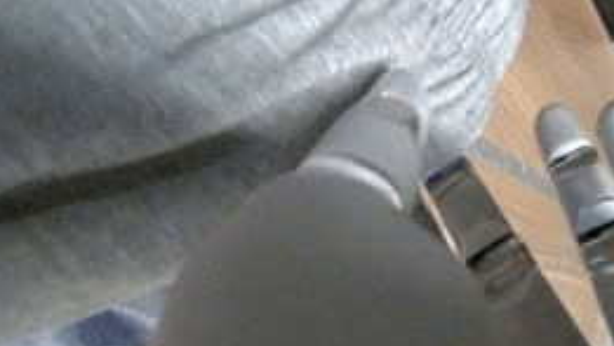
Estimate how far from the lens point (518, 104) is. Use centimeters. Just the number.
48.6

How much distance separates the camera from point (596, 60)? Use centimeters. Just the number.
65.4

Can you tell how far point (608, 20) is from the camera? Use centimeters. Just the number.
68.0

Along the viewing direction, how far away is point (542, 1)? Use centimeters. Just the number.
52.0

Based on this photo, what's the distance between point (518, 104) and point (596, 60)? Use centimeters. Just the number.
25.8

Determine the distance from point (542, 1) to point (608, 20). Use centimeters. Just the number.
23.9

